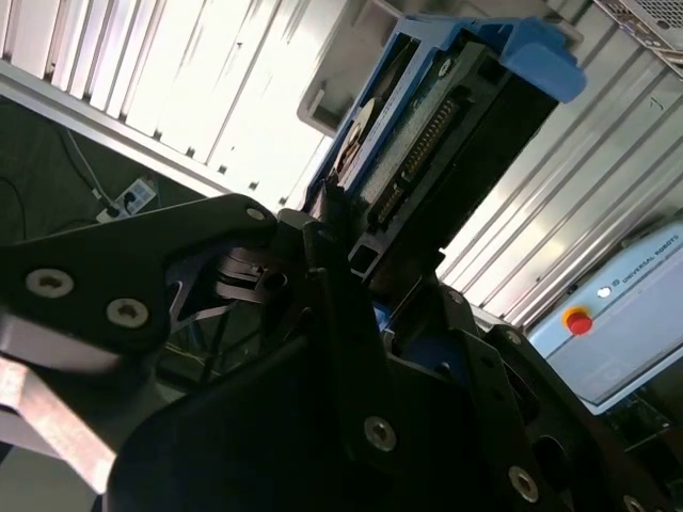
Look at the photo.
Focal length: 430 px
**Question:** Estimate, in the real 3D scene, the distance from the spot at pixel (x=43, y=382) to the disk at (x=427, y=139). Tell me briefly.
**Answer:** About 9.9 cm.

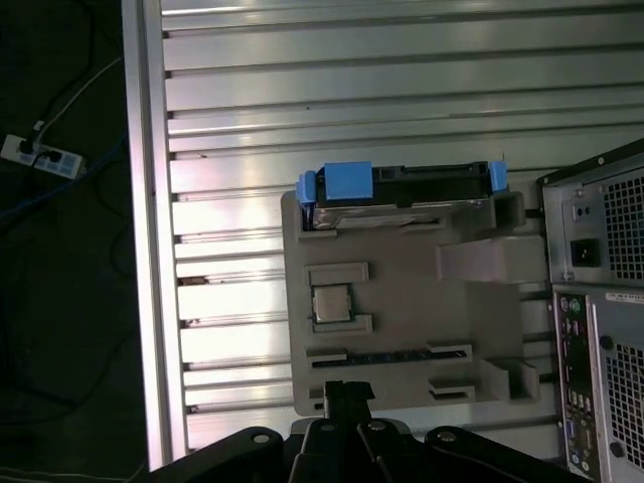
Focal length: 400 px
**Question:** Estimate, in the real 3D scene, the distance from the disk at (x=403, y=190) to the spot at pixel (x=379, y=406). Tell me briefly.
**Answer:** About 22.8 cm.

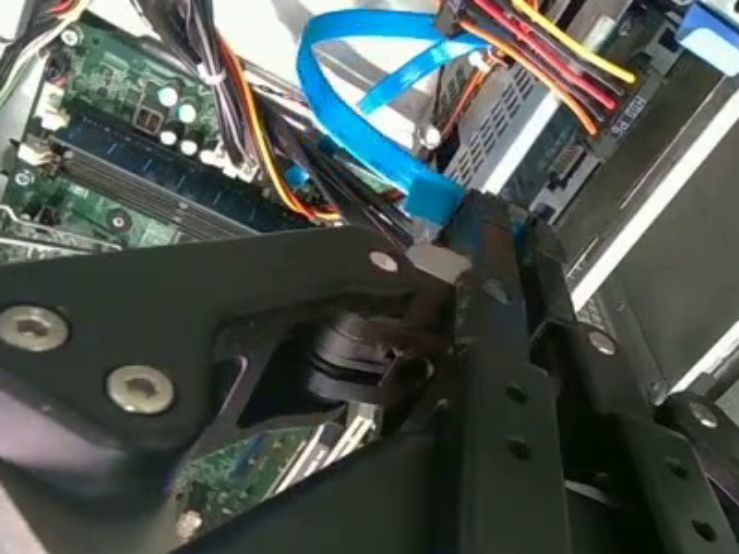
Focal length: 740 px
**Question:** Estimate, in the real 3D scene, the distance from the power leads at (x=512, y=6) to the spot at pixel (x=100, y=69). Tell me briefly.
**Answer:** About 21.0 cm.

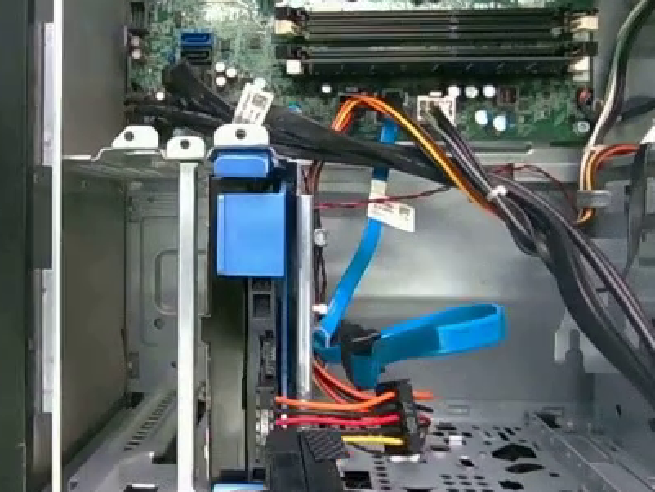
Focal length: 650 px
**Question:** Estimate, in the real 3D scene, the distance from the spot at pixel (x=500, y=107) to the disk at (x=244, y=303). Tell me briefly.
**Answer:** About 19.7 cm.

